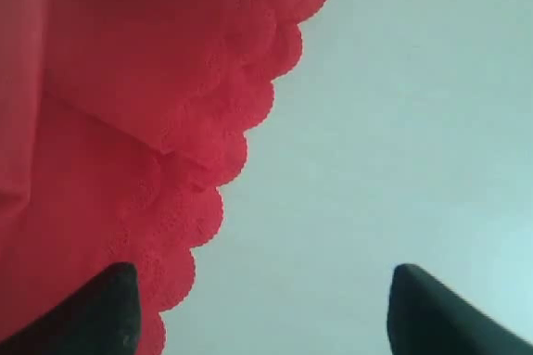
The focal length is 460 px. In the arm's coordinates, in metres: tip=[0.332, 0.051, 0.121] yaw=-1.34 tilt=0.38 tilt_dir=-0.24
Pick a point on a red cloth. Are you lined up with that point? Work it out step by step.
Red cloth: pixel (107, 104)
Where the gripper would land: (216, 226)
Offset right in the image ≈ -0.059 m
Offset up in the image ≈ 0.064 m
Image right, in the arm's axes = (cos(yaw), sin(yaw)) = (cos(-1.34), sin(-1.34)) = (0.229, -0.973)
Image up, in the arm's axes = (-sin(yaw), cos(yaw)) = (0.973, 0.229)
Move = offset right · image right + offset up · image up = -0.059 · (0.229, -0.973) + 0.064 · (0.973, 0.229) = (0.049, 0.072) m
Goal = tip + move = (0.332, 0.051) + (0.049, 0.072) = (0.381, 0.123) m
Length of the move = √(0.049² + 0.072²) = 0.087 m
Lined up (within 0.02 m)? 0.087 ≥ 0.02, so no
